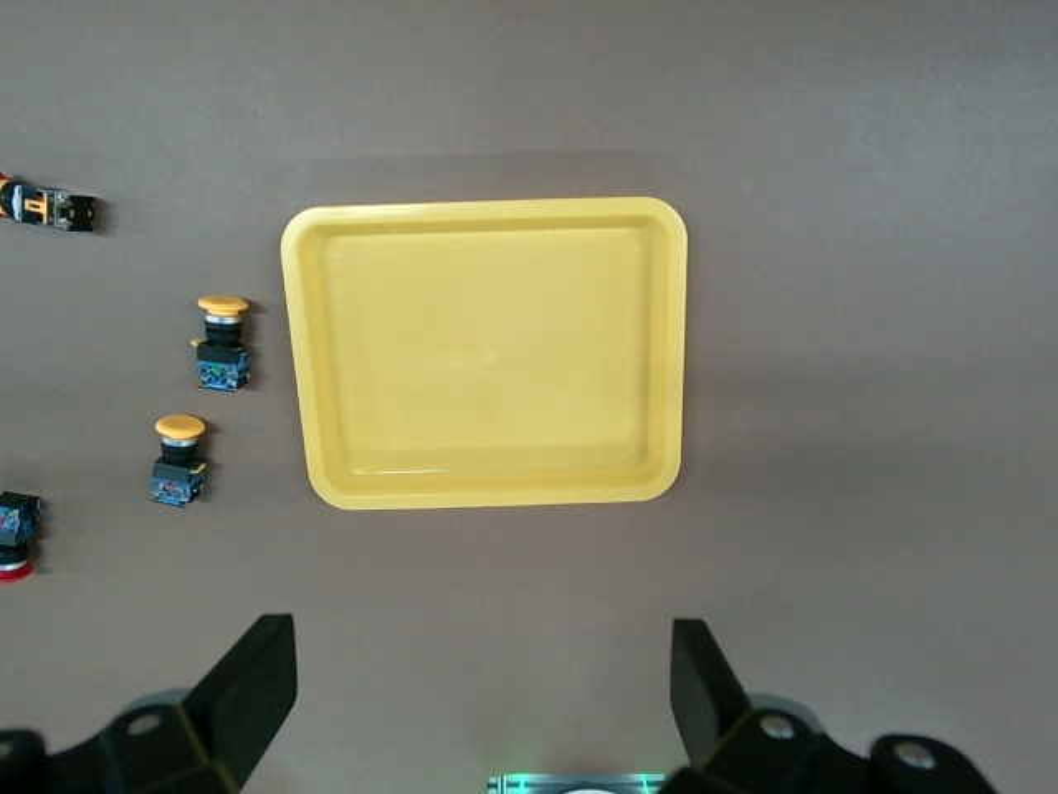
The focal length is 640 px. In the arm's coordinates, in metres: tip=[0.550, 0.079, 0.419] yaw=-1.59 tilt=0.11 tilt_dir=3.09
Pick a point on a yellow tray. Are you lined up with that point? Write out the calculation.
Yellow tray: pixel (490, 346)
Where the gripper would land: (517, 361)
Offset right in the picture ~ -0.023 m
Offset up in the picture ~ 0.014 m
Picture right, in the arm's axes = (cos(yaw), sin(yaw)) = (cos(-1.59), sin(-1.59)) = (-0.019, -1.000)
Picture up, in the arm's axes = (-sin(yaw), cos(yaw)) = (1.000, -0.019)
Move = offset right * picture right + offset up * picture up = -0.023 * (-0.019, -1.000) + 0.014 * (1.000, -0.019) = (0.014, 0.023) m
Goal = tip + move = (0.550, 0.079) + (0.014, 0.023) = (0.564, 0.102) m
Length of the move = sqrt(0.014**2 + 0.023**2) = 0.027 m
Lined up (within 0.02 m)? 0.027 >= 0.02, so no
